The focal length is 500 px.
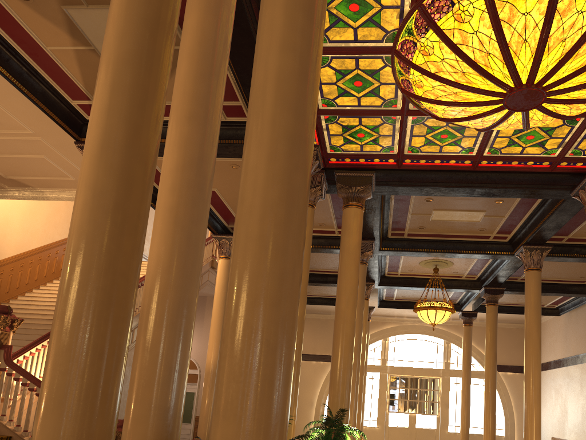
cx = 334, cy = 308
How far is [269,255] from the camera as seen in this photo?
224 centimetres

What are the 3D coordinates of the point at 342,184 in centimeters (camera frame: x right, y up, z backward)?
(14, 204, -815)

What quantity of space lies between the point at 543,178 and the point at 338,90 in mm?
3991

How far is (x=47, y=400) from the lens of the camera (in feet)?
7.24

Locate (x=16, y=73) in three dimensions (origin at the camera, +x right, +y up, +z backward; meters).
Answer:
(-4.09, 3.01, -6.37)

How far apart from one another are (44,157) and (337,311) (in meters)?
6.36

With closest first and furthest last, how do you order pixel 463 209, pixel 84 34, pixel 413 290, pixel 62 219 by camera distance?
pixel 84 34
pixel 463 209
pixel 62 219
pixel 413 290

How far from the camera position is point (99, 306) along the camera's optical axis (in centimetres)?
229

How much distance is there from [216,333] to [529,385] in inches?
279

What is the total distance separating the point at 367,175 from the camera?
8.12 metres

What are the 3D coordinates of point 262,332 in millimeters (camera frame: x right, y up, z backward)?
(-302, -102, -2178)

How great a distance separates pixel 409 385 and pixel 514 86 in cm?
1907

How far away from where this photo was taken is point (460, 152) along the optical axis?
26.0ft

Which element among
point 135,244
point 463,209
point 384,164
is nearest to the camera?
point 135,244

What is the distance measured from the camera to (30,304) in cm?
1251

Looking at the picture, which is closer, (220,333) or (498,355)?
(220,333)

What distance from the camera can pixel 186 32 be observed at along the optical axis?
3.50m

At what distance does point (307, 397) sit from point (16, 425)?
56.2 ft

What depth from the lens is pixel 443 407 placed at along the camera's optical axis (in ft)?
75.6

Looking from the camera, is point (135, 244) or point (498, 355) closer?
point (135, 244)

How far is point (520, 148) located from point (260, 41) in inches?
245

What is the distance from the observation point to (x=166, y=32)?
2.65m
